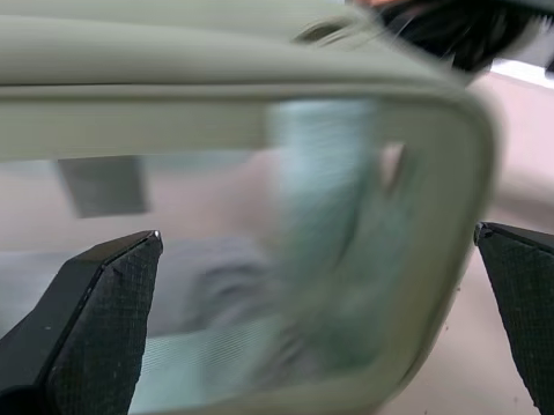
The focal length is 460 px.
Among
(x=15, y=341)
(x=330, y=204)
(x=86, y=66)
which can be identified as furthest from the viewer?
(x=330, y=204)

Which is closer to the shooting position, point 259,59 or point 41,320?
point 41,320

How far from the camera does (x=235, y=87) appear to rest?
0.108 metres

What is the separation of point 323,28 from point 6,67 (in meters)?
0.093

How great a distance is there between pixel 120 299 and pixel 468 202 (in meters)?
0.106

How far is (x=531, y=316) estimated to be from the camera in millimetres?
80

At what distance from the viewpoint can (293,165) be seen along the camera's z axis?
0.125 m

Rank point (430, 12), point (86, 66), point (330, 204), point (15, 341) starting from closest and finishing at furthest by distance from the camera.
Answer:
point (15, 341) < point (86, 66) < point (330, 204) < point (430, 12)

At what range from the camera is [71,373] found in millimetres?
61

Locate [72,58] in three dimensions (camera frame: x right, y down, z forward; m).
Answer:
(-0.045, -0.033, 0.101)

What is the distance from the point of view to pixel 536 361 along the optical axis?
0.256ft

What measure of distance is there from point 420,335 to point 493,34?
152mm

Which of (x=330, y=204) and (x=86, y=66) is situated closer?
(x=86, y=66)

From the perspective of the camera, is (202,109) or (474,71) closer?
(202,109)

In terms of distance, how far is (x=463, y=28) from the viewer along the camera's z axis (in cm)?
21.8

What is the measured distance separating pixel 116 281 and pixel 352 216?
81mm

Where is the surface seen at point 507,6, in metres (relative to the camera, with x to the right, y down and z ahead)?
(0.106, -0.093, 0.211)

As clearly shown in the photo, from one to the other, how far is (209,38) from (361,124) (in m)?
0.045

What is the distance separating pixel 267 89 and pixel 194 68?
18 mm

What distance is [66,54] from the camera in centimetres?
10.1

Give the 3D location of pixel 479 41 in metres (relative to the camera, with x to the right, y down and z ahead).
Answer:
(0.099, -0.082, 0.224)

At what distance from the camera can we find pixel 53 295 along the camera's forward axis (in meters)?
0.070

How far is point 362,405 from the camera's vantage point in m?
0.196
